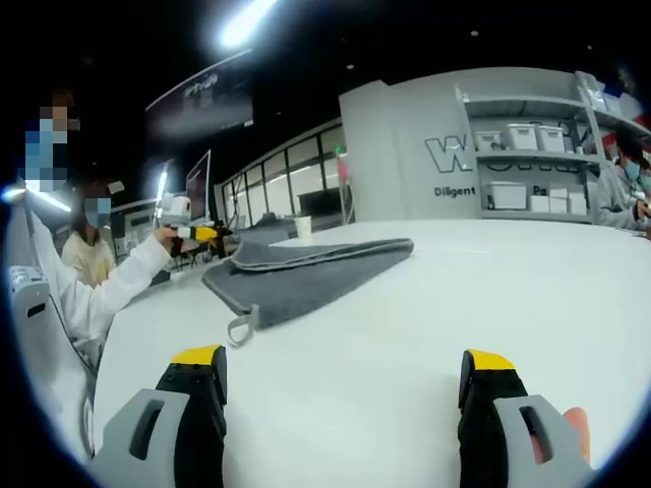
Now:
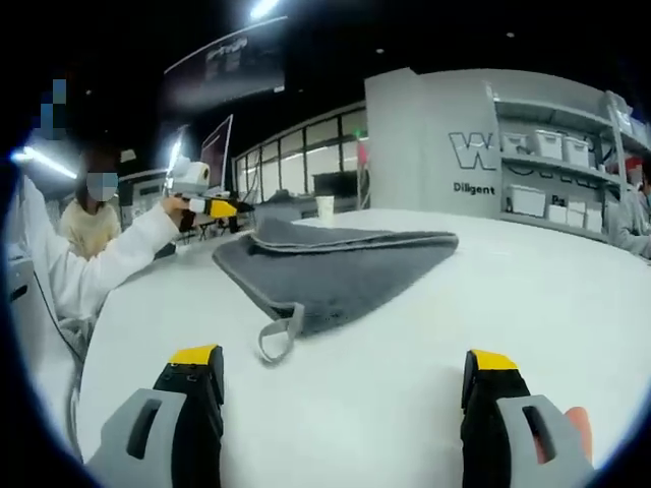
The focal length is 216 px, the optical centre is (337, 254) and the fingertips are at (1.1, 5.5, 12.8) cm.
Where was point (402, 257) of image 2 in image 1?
[356, 266]
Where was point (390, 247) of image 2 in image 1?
[346, 258]
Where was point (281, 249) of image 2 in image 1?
[255, 268]
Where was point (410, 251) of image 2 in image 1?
[364, 259]
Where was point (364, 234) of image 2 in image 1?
[327, 248]
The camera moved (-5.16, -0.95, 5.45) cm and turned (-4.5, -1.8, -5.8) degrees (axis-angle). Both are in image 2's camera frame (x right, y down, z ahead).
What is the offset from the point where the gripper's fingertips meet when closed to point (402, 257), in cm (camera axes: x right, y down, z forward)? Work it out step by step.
In image 1: (356, 266)
Lens distortion: small
Without the rotation = (356, 266) rotated by (4.5, 1.8, 5.8) degrees = (362, 251)
Disparity in x = 362 - 402 = -40 px
Pixels from centre = 362 - 337 = 25 px
Depth = (focal length * move right - pixels from centre * move ahead) / disparity = (216 * (-5.16) - 25 * 5.45) / (-40) = (-1114.56 - 136.25) / (-40) = -1250.81 / (-40) = 31.3 cm
Right of the camera ~ 9.7 cm
Down from the camera ~ 0.5 cm
From the fingertips = (right, down, depth) - fingertips = (9.7, 0.5, 31.3) - (1.1, 5.5, 12.8) = (8.6, -5.0, 18.5) cm
Would the fingertips close on that exact spot? no
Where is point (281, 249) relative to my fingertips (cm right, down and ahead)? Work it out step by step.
In image 1: (255, 268)
Lens distortion: too large to triangulate
Depth by eye ~ 32.2 cm
Right of the camera ~ -8.5 cm
Down from the camera ~ -0.7 cm
From the fingertips = (right, down, depth) - fingertips = (-8.5, -0.7, 32.2) - (1.1, 5.5, 12.8) = (-9.6, -6.2, 19.4) cm
Would the fingertips close on that exact spot? no
